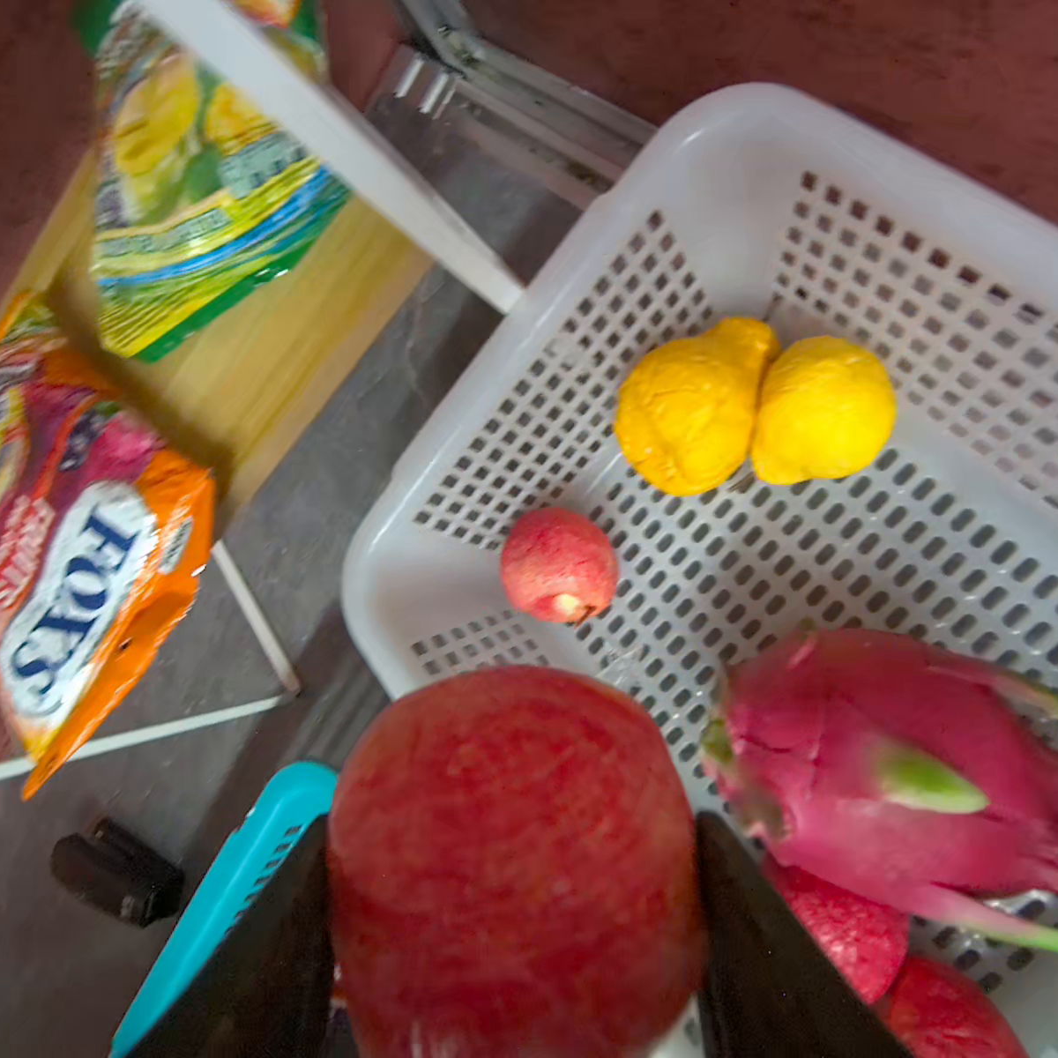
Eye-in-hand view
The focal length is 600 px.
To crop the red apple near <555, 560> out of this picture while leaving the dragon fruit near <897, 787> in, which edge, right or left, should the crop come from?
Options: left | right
left
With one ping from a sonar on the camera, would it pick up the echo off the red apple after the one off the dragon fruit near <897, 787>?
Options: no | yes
yes
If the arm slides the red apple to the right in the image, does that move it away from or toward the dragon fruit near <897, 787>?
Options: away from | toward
toward
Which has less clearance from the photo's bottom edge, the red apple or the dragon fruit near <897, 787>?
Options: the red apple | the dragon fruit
the dragon fruit
